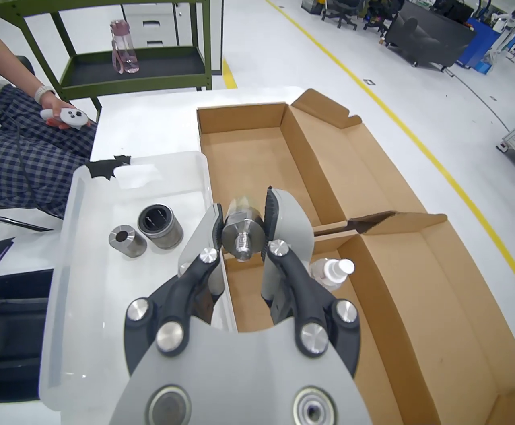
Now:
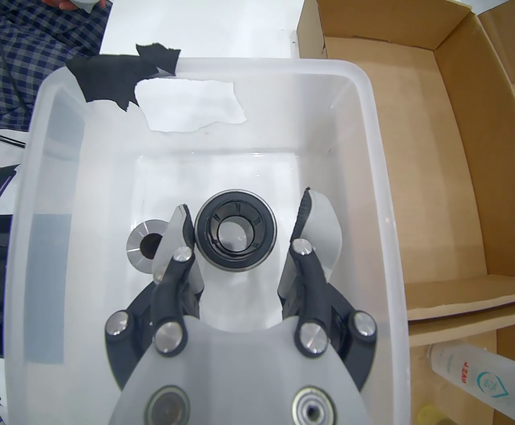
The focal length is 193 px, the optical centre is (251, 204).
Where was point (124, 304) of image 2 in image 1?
[104, 282]
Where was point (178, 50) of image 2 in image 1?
[130, 156]
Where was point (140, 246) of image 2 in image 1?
[115, 237]
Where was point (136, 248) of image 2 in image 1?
[114, 239]
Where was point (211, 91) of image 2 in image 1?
[145, 168]
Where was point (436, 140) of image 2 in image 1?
[281, 171]
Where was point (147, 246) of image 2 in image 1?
[118, 236]
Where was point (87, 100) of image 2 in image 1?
[92, 177]
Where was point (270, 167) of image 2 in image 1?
[187, 200]
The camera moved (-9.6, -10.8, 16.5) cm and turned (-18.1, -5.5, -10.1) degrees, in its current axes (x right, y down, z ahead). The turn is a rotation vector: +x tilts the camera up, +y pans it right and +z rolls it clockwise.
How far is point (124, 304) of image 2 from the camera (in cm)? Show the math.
In image 1: (104, 282)
Lens distortion: small
Without the rotation = (104, 282) rotated by (18.1, 5.5, 10.1) degrees = (133, 193)
Parallax in y = 193 - 304 = -111 px
Pixels from centre = 193 - 204 = -11 px
Depth = (focal length · move down - pixels from centre · move ahead) / parallax = (193 · (-10.8) - (-11) · 16.5) / (-111) = (-2084.4 - (-181.5)) / (-111) = -1902.9 / (-111) = 17.1 cm
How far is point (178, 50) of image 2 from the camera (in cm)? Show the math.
In image 1: (130, 156)
Lens distortion: too large to triangulate
Depth by eye ≈ 10.2 cm
